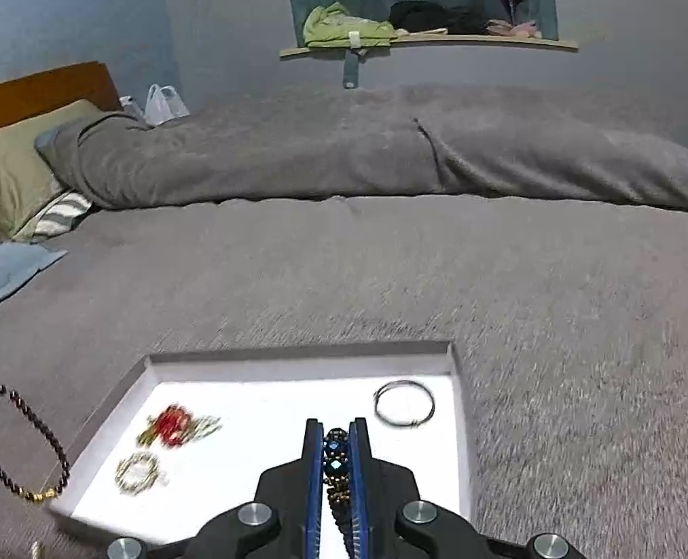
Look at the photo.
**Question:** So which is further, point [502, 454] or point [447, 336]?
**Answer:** point [447, 336]

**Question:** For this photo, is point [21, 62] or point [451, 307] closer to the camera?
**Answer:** point [451, 307]

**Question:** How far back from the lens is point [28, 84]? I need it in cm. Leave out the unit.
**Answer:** 113.0

